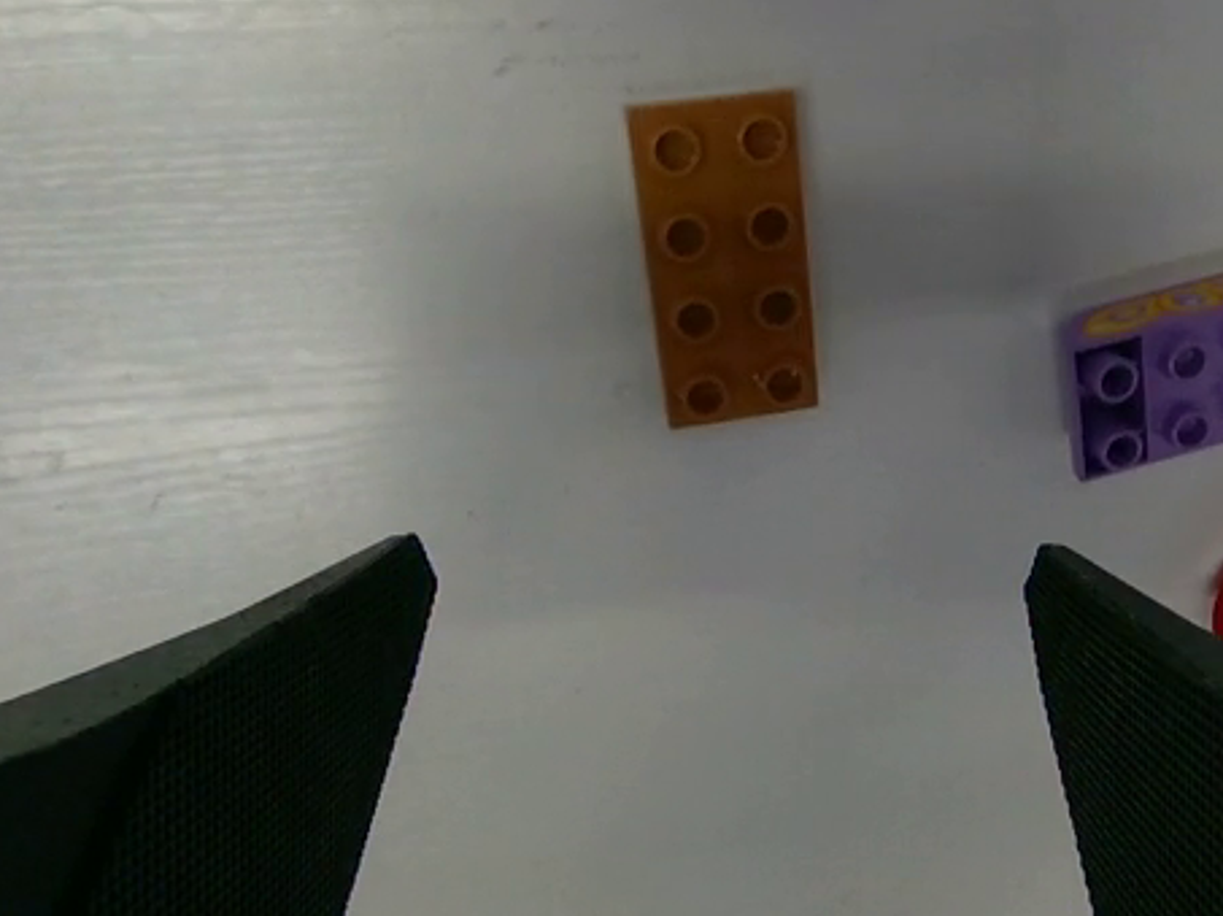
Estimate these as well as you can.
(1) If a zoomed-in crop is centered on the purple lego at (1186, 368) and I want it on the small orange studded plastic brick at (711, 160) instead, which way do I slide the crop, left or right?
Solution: left
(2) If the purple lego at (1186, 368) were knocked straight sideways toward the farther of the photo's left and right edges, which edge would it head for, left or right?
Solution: left
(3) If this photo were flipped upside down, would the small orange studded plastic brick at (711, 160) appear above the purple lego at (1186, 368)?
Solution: no
